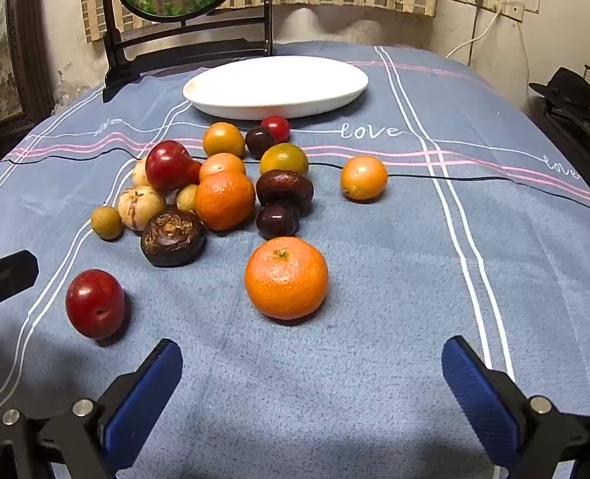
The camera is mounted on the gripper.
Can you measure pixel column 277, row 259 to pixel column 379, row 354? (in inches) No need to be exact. About 3in
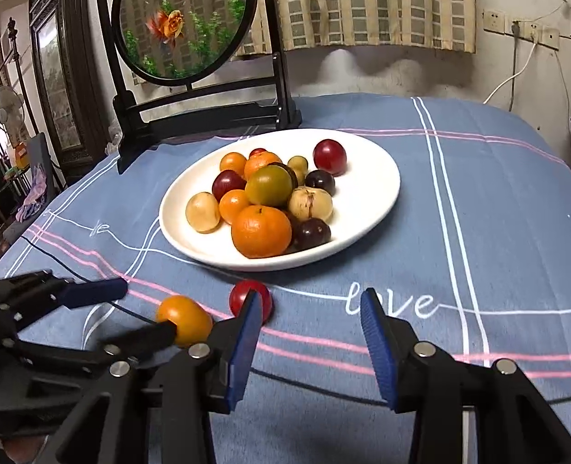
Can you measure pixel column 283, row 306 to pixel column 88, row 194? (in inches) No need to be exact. About 18in
